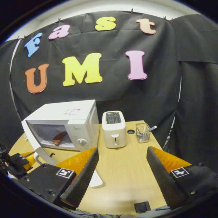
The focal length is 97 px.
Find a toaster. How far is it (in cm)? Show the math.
Pixel: (113, 128)
Opposite edges: (102, 130), (125, 128)
Size in the image = √((125 − 102)² + (130 − 128)²) = 23 px
Actual size ≈ 11.9 cm
Distance from the camera = focal length × actual size / size in the image = 97 × 11.9 / 23 = 50.2 cm
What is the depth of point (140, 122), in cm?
82.7
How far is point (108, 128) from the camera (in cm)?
48.1
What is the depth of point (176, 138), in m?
0.985
